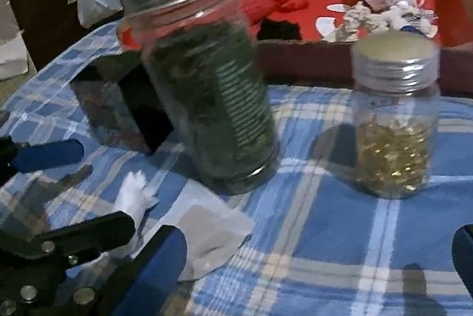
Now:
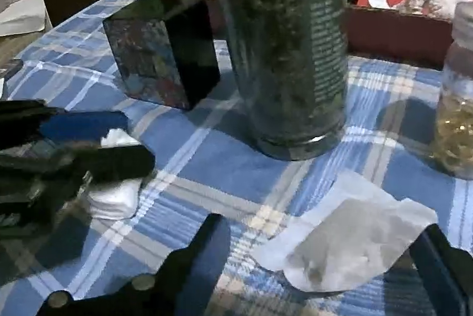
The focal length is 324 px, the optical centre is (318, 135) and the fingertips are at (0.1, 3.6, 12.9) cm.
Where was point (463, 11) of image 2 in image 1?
[361, 52]
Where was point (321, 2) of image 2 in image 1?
[225, 64]
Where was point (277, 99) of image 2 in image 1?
[208, 148]
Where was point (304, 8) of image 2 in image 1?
[211, 72]
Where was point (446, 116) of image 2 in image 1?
[364, 144]
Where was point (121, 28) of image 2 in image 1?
[85, 89]
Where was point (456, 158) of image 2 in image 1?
[377, 180]
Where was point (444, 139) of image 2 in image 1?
[363, 165]
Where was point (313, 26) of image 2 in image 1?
[222, 85]
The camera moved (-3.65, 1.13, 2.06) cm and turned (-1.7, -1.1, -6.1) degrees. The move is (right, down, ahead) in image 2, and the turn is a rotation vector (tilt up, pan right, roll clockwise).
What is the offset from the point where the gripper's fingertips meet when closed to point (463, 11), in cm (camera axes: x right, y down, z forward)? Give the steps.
Match in image 1: (361, 52)
Lens distortion: too large to triangulate
Depth ≈ 12.0 cm
Right of the camera ≈ 6.2 cm
Down from the camera ≈ -5.2 cm
Offset = (right, down, depth) - fingertips = (6.2, -5.2, 12.0) - (0.1, 3.6, 12.9) = (6.1, -8.8, -0.9) cm
Between the fingers? no
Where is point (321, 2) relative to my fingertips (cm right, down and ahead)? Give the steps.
Match in image 1: (225, 64)
Lens distortion: small
With the camera's turn undone = (225, 64) rotated by (1.7, 1.1, 6.1) degrees = (240, 45)
Shift in x = 240 - 321 = -81 px
Pixels from centre = 240 - 318 = -78 px
Depth = (focal length * move right - pixels from centre * move ahead) / shift = (324 * (-3.65) - (-78) * 2.06) / (-81) = (-1182.6 - (-160.68)) / (-81) = -1021.92 / (-81) = 12.6 cm
Right of the camera ≈ 0.1 cm
Down from the camera ≈ -5.5 cm
Offset = (right, down, depth) - fingertips = (0.1, -5.5, 12.6) - (0.1, 3.6, 12.9) = (0.0, -9.1, -0.3) cm
Between the fingers? no
